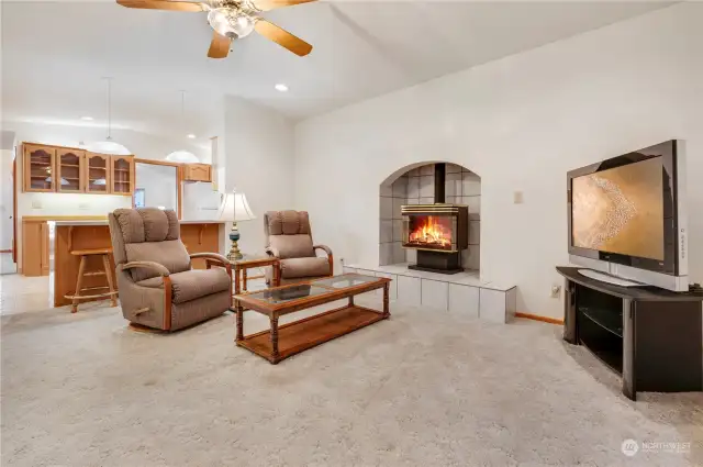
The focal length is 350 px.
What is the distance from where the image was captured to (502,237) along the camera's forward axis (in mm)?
3471

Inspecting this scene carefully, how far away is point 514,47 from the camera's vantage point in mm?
3203

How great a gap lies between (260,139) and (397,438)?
4.53 m

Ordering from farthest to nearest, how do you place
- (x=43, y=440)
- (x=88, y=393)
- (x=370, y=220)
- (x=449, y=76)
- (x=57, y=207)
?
(x=57, y=207) → (x=370, y=220) → (x=449, y=76) → (x=88, y=393) → (x=43, y=440)

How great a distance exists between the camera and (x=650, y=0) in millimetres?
2484

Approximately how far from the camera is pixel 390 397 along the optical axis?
6.00 ft

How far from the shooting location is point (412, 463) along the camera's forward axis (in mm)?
1348

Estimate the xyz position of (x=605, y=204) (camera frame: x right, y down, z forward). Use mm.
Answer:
(1666, -187, 2295)

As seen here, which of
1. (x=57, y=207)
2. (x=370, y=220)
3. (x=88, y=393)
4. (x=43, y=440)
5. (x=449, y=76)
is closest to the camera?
(x=43, y=440)

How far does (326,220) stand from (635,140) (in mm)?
3635

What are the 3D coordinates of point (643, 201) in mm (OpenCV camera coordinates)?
(1632, -178, 1960)

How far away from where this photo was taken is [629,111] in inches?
106

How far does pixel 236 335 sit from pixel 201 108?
387 centimetres

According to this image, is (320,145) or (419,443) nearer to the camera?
(419,443)

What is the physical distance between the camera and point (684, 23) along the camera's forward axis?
247cm

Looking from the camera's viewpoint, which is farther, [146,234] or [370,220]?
[370,220]

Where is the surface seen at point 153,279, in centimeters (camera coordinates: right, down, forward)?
(-164, 38, 289)

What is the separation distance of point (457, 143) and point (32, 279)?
6.28m

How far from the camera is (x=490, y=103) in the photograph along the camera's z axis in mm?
3496

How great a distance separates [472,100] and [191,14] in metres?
2.68

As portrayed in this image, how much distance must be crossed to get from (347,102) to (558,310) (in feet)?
11.5

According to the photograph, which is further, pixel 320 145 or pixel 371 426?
pixel 320 145

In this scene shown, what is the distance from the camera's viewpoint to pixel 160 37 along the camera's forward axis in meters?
3.09
